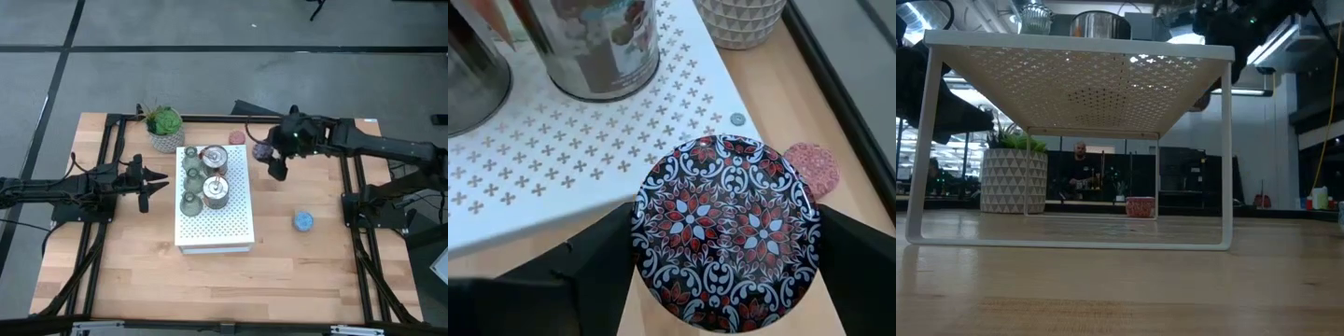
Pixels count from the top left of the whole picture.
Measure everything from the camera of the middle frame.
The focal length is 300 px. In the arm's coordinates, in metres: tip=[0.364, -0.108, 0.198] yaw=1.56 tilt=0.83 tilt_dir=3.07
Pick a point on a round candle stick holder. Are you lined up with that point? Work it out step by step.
Round candle stick holder: pixel (722, 232)
Where the gripper would land if it went straight down: (727, 219)
Gap right in the image ≈ -0.004 m
Gap up in the image ≈ -0.010 m
Image right, in the arm's axes = (cos(yaw), sin(yaw)) = (cos(1.56), sin(1.56)) = (0.011, 1.000)
Image up, in the arm's axes = (-sin(yaw), cos(yaw)) = (-1.000, 0.011)
Move = gap right * image right + gap up * image up = -0.004 * (0.011, 1.000) + (-0.010) * (-1.000, 0.011) = (0.010, -0.004) m
Goal = tip + move = (0.364, -0.108) + (0.010, -0.004) = (0.374, -0.112) m
Length of the move = sqrt(0.010^2 + (-0.004)^2) = 0.011 m
Lined up (within 0.02 m)? 0.011 < 0.02, so yes
